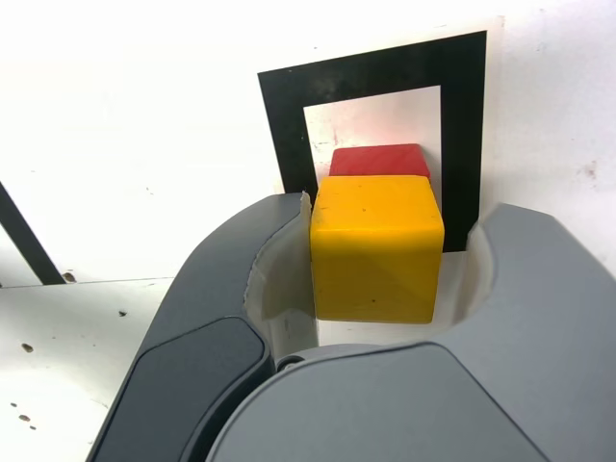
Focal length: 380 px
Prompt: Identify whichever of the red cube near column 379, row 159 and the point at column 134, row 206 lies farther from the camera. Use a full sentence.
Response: Checking the red cube near column 379, row 159 against the point at column 134, row 206, the farther from the camera turns out to be the point at column 134, row 206.

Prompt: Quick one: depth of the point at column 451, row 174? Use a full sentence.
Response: In camera coordinates, the point at column 451, row 174 has a depth of 18.2 cm.

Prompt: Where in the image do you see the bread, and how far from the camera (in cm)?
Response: I can't find the bread in this picture.

